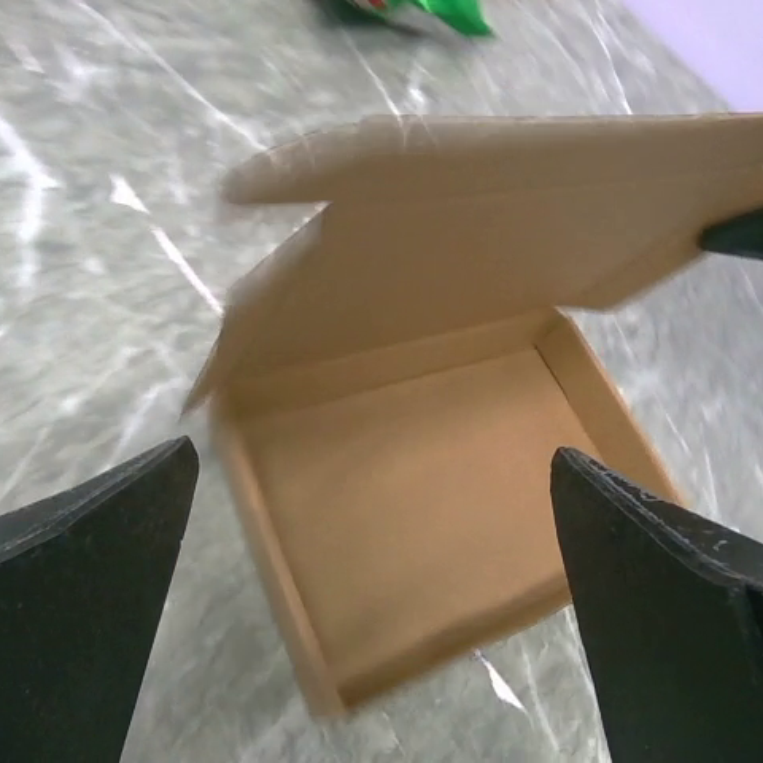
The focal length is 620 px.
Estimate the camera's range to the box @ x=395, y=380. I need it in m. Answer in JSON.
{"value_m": 0.318}
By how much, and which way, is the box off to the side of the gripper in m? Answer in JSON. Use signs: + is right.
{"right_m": 0.004}
